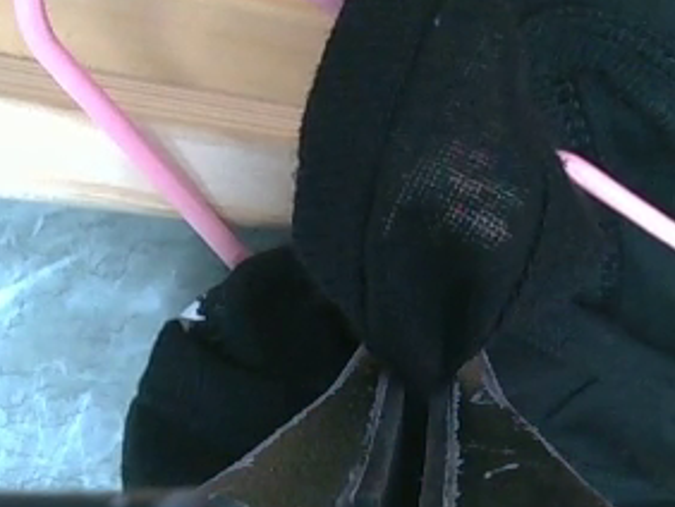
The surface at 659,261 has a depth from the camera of 0.187 meters.
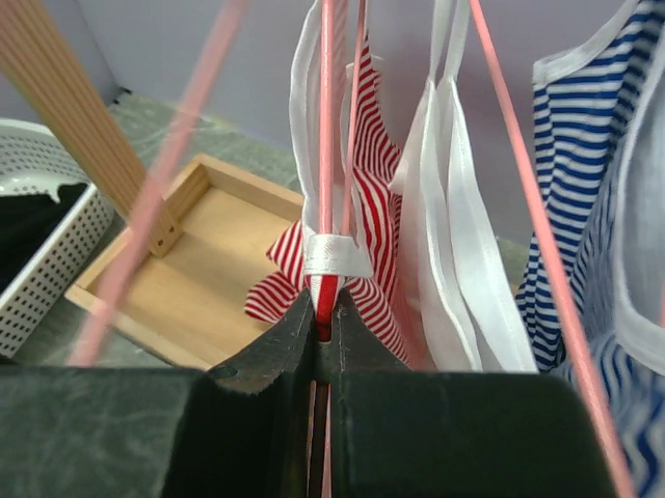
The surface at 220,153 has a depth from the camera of 0.610 meters.
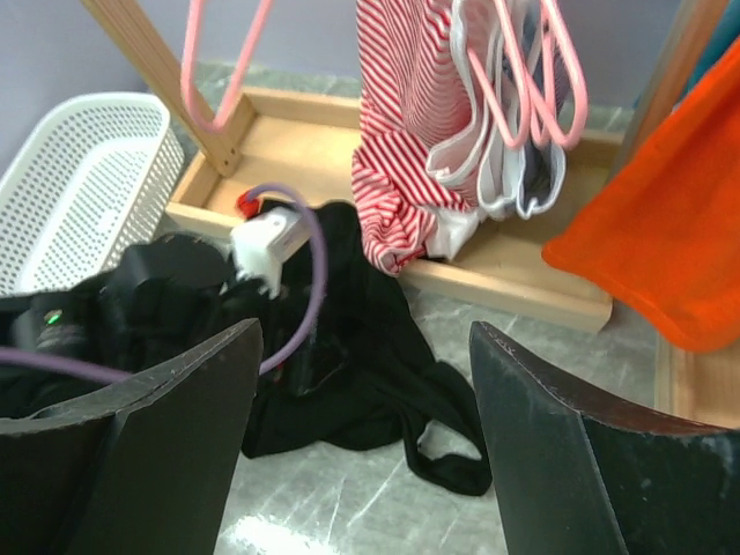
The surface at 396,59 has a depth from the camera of 0.445 meters.
